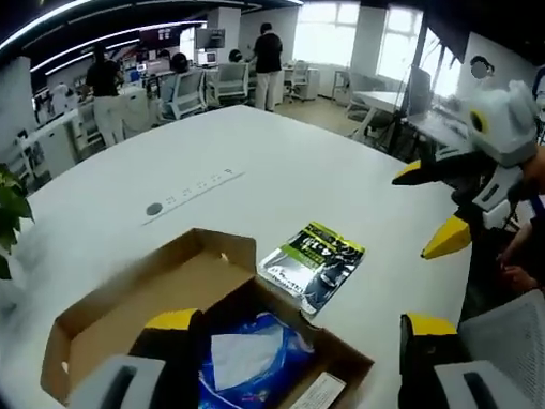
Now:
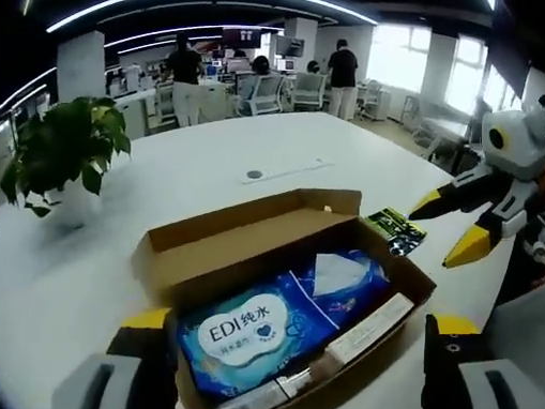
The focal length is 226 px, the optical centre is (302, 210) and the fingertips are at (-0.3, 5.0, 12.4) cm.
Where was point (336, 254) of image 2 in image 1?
[235, 332]
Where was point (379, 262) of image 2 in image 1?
[294, 329]
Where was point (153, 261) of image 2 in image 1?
[67, 352]
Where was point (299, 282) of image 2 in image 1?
[198, 371]
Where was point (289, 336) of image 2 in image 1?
out of view
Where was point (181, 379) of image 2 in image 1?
out of view
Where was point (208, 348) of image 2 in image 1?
out of view
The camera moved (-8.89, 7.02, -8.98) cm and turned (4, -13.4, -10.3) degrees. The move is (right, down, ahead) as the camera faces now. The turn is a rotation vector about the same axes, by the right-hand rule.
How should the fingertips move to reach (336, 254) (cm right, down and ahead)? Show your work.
Match in image 1: (235, 332)
Lens distortion: too large to triangulate
Depth ≈ 30.7 cm
Right of the camera = (x − centre x) × depth / focal length = (336 − 302) × 30.7 / 226 = 4.6 cm
Down from the camera = (y − centre y) × depth / focal length = (254 − 210) × 30.7 / 226 = 6.0 cm
From the fingertips = (right, down, depth) − fingertips = (4.6, 6.0, 30.7) − (-0.3, 5.0, 12.4) = (4.9, 1.0, 18.3) cm
Would closing now pinch that exact spot? no
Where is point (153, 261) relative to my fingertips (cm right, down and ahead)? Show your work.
Match in image 1: (67, 352)
Lens distortion: too large to triangulate
Depth ≈ 26.7 cm
Right of the camera ≈ -21.4 cm
Down from the camera ≈ 7.4 cm
From the fingertips = (right, down, depth) − fingertips = (-21.4, 7.4, 26.7) − (-0.3, 5.0, 12.4) = (-21.1, 2.4, 14.3) cm
Would closing now pinch that exact spot? no
